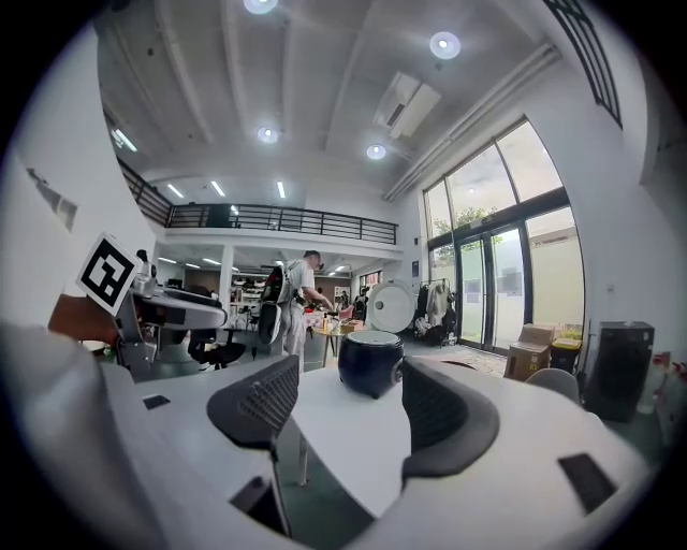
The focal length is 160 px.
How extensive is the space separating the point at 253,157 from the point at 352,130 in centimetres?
353.2

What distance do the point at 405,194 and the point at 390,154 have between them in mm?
1581

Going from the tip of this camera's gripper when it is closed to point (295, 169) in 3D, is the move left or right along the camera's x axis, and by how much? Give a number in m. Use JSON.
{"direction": "left", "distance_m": 1.833}

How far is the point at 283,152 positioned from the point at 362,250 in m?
4.508

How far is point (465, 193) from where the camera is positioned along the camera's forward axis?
3416 millimetres

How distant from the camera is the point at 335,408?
1.695 feet

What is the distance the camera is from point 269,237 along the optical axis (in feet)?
15.690

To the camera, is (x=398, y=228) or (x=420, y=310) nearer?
(x=420, y=310)

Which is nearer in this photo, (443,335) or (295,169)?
(443,335)

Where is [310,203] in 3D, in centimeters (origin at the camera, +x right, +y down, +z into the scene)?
(-124.8, -268.6, 537.2)

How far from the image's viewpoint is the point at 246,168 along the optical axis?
4779 mm

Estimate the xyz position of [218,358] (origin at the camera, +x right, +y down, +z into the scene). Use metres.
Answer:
(-1.463, 0.900, 1.480)

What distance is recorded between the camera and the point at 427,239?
479.8cm

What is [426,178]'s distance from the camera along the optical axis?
439.7 cm

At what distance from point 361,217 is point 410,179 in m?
2.144

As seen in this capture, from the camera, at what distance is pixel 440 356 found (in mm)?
2816

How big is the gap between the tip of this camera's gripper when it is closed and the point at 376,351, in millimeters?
554

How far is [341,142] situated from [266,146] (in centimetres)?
255.2

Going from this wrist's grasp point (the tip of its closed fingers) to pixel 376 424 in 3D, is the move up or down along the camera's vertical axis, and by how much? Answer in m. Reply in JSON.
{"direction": "down", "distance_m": 0.425}

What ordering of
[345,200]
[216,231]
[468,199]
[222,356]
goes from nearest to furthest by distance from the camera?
[222,356], [468,199], [216,231], [345,200]

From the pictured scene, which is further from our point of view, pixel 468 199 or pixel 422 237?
pixel 422 237

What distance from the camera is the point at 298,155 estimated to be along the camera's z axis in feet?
15.963

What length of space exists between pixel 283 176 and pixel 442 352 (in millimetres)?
7227

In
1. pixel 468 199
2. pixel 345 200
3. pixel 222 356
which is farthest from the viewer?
pixel 345 200

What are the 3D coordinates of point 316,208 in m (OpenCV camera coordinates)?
(-1.049, -2.474, 5.381)

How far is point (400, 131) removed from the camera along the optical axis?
11.151 ft

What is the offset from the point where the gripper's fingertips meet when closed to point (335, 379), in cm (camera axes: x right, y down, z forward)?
(-4.6, 44.4, 63.0)
